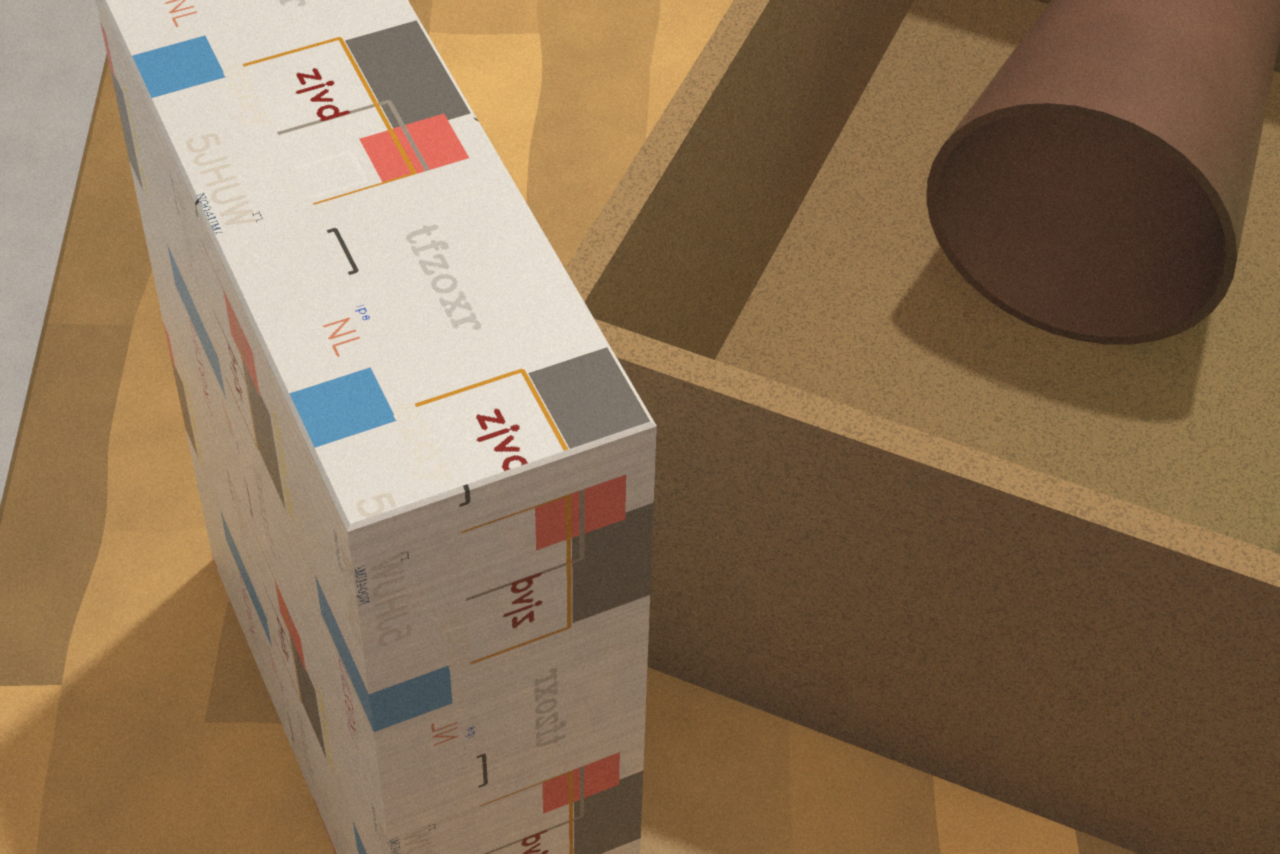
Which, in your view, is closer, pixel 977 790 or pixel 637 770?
pixel 637 770

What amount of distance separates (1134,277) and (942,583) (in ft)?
0.618

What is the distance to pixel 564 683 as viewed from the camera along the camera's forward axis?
1.516 feet

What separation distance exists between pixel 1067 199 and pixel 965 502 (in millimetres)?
222

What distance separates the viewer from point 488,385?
0.415 m

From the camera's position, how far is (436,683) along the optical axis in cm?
44.2

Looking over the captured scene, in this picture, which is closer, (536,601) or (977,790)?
(536,601)

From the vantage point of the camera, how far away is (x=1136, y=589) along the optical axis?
513 mm

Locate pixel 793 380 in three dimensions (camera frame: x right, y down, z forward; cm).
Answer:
(4.4, -1.3, 67.8)

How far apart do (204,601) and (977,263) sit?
24.2cm

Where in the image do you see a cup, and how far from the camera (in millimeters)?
(1099, 188), 715 millimeters

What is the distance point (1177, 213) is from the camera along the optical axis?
0.701 metres

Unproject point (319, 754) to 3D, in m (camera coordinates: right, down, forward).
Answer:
(-0.074, 0.076, 0.546)

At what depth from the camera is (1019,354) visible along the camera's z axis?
68.6cm

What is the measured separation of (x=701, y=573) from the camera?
22.74 inches

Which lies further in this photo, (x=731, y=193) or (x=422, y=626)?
(x=731, y=193)

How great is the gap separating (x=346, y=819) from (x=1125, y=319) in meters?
0.281

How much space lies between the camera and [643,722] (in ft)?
1.598
